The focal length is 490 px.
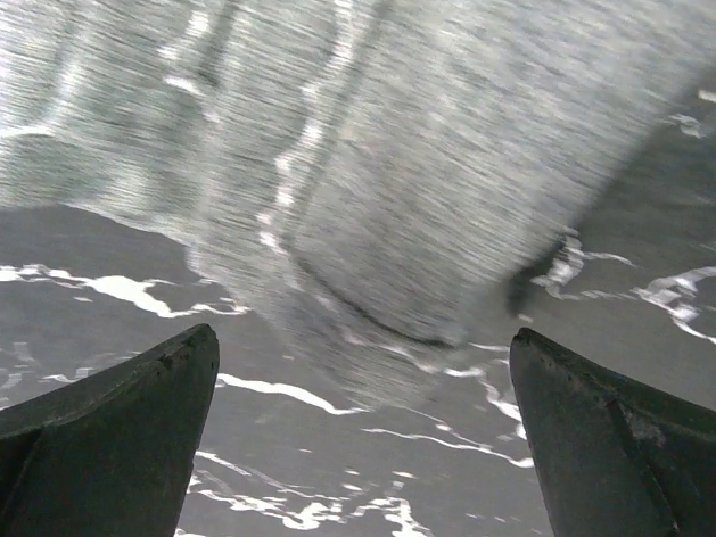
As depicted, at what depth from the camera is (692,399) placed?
0.159 m

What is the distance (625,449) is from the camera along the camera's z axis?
3.19 inches

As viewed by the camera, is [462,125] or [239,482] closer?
[462,125]

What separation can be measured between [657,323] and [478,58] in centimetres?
9.6

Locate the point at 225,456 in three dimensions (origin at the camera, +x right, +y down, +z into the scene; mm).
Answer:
(-61, 88, 229)

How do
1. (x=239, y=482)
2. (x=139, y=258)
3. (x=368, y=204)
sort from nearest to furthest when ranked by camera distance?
1. (x=368, y=204)
2. (x=139, y=258)
3. (x=239, y=482)

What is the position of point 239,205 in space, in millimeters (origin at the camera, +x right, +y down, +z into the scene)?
(-35, -19, 148)

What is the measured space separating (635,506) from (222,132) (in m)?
0.126

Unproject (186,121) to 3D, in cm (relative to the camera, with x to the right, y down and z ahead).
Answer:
(-4.8, -4.1, 13.8)

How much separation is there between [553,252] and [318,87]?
0.079 meters

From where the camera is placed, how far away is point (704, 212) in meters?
0.125

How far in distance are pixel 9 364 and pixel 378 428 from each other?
0.547ft

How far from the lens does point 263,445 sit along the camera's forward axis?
0.716 ft

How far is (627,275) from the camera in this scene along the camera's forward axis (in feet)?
0.456

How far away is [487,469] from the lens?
0.199 metres

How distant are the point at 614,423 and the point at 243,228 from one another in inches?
4.40

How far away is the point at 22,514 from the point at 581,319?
14.3 centimetres

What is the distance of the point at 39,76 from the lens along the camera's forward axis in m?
0.136

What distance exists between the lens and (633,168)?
0.122 m

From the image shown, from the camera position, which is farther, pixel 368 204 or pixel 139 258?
pixel 139 258

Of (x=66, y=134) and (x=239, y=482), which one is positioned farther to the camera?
(x=239, y=482)

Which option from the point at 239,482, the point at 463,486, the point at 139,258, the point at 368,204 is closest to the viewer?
the point at 368,204

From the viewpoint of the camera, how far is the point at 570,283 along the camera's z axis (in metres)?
0.144
